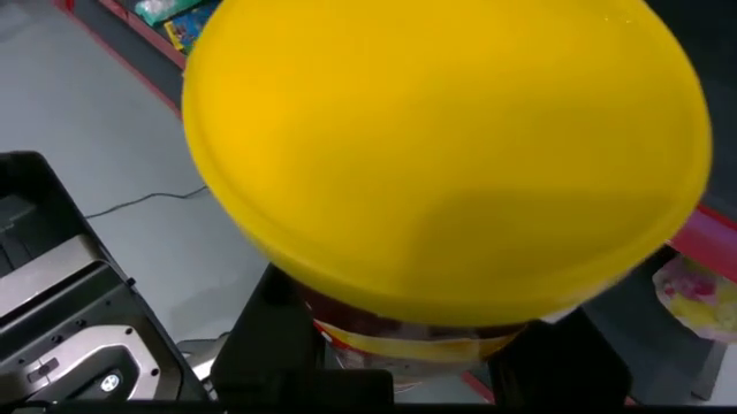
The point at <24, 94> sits 1.77 m from the camera.
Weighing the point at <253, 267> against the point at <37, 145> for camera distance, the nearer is the point at <253, 267>.
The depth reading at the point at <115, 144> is 1.59 m.
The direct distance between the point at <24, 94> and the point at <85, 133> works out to 0.47 m.
